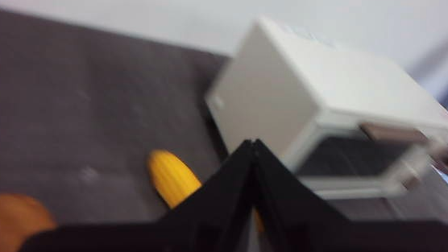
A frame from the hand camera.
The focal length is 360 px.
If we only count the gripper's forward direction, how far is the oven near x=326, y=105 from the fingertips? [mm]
275
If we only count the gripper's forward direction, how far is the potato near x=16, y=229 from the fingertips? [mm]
135
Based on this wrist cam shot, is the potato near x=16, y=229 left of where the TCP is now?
yes
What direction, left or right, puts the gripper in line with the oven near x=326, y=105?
right
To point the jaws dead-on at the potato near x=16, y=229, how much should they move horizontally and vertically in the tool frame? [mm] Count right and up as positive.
[-196, -154]
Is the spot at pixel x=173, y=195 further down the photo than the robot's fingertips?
yes
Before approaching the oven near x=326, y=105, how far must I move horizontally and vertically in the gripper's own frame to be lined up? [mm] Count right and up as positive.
[84, -105]
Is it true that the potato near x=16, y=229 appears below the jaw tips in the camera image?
yes
